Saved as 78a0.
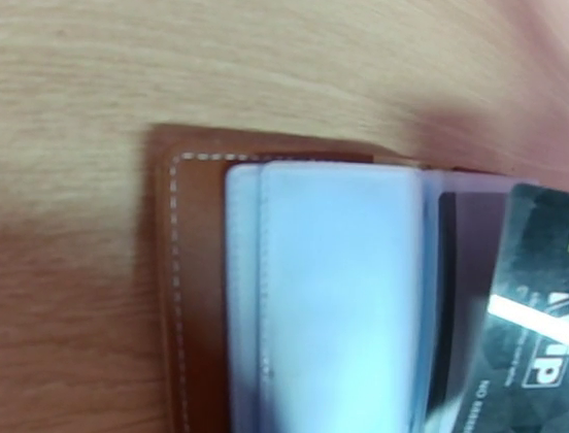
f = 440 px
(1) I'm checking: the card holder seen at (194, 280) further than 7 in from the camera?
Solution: No
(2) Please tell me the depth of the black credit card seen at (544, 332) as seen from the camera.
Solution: 4.1 in
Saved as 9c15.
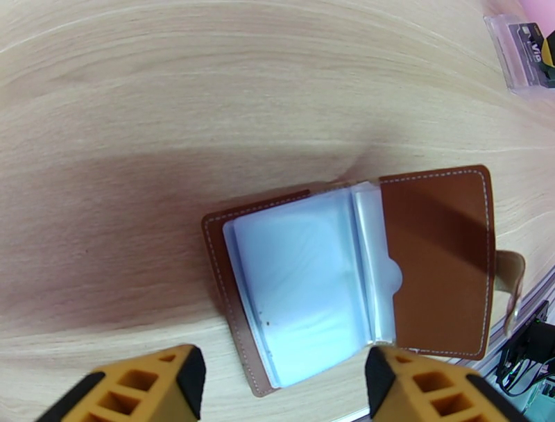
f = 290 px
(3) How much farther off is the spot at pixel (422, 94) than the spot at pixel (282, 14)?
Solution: 1.5 in
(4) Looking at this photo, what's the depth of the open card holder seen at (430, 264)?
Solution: 5.0 in
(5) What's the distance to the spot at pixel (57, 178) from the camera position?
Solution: 4.2 in
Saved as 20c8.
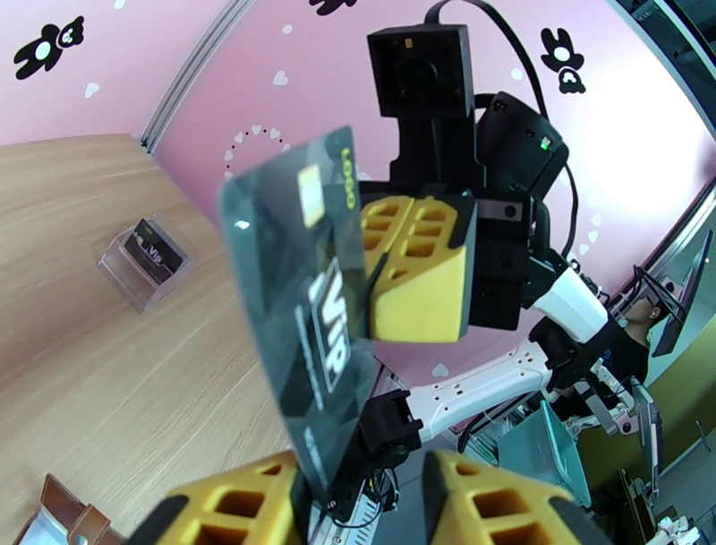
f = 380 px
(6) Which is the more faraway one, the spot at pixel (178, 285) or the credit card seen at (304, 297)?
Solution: The spot at pixel (178, 285)
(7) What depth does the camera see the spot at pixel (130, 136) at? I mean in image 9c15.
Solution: 4.7 in
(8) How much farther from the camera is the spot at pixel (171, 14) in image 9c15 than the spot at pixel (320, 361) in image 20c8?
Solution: 1.5 in
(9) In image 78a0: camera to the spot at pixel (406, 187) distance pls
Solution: 4.4 in
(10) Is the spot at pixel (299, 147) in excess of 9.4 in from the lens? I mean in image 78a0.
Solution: No
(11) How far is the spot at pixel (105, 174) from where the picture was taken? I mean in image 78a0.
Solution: 3.0 in
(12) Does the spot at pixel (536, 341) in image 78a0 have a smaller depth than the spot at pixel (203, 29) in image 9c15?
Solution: Yes
